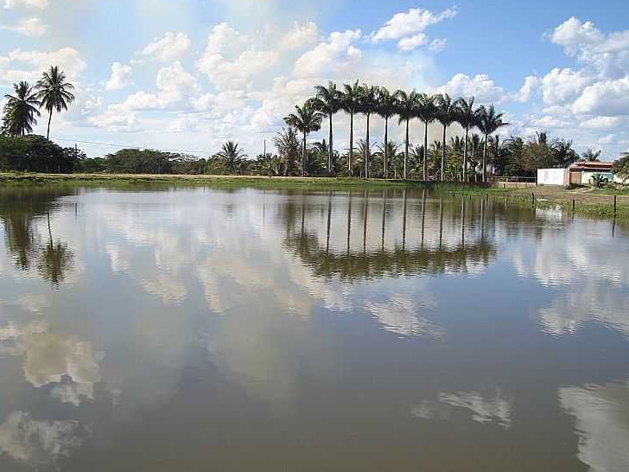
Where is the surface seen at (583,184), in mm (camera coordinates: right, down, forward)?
(26108, -4990, 57445)

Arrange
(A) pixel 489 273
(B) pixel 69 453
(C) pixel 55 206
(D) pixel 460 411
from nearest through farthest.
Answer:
(B) pixel 69 453
(D) pixel 460 411
(A) pixel 489 273
(C) pixel 55 206

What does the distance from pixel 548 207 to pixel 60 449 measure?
39.1 meters

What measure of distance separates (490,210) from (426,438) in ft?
107

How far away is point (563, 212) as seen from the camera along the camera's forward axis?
36.0 metres

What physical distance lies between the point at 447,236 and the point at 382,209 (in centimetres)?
1295

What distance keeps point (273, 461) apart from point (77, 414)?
2.13 m

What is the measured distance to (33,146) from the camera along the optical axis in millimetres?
71369

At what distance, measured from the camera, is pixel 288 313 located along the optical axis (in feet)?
32.1

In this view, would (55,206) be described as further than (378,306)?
Yes

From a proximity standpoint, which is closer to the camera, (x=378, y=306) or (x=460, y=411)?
(x=460, y=411)

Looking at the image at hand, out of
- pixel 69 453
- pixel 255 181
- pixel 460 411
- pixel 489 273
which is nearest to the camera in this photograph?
pixel 69 453

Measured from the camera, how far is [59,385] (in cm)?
655

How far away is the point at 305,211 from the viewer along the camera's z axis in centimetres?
3140

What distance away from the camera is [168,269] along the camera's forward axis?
43.8 feet

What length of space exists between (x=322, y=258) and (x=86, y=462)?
425 inches

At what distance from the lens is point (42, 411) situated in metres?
5.88

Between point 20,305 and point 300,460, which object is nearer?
point 300,460

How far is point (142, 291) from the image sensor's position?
1106 centimetres

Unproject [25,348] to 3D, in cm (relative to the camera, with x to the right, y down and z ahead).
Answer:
(-379, 148, 769)

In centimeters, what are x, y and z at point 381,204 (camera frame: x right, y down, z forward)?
(444, -209, 3914)

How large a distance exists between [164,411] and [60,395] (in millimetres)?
1246

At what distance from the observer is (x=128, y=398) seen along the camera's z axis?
6.24 meters
